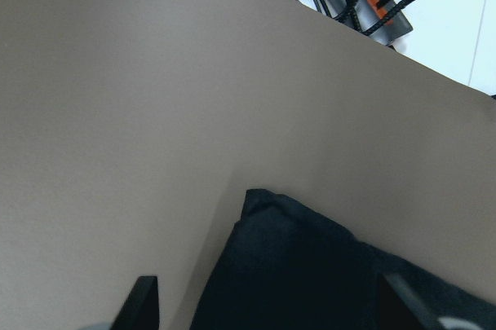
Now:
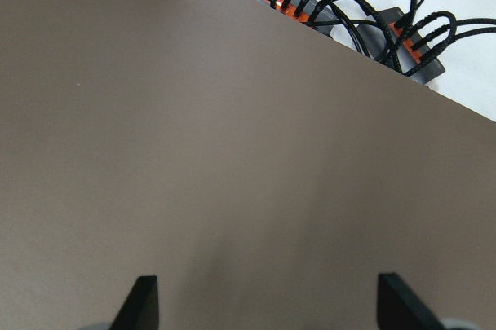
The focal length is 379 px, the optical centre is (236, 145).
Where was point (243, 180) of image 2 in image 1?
[186, 144]
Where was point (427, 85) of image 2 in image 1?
[392, 45]
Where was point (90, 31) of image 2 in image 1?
out of view
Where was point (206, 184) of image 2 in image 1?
[146, 149]
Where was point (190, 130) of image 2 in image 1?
[129, 94]
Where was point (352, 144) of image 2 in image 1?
[302, 106]
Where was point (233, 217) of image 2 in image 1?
[174, 182]
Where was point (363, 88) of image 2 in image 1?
[317, 47]
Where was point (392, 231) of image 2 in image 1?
[341, 192]
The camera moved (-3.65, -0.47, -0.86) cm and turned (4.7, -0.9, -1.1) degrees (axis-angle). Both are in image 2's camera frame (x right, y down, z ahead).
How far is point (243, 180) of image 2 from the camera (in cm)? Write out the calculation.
Match in image 1: (186, 144)
Lens distortion: small
With the camera's turn undone = (186, 144) rotated by (-4.7, 0.9, 1.1) degrees = (192, 174)
Parallax in x = 192 - 243 = -51 px
Pixels from centre = 192 - 236 = -44 px
Depth = (focal length * move right - pixels from centre * move ahead) / parallax = (379 * (-3.65) - (-44) * (-0.86)) / (-51) = (-1383.35 - 37.84) / (-51) = -1421.19 / (-51) = 27.9 cm
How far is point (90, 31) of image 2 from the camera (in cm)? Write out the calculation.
Match in image 1: out of view, so can't triangulate
Depth ~ 28.8 cm
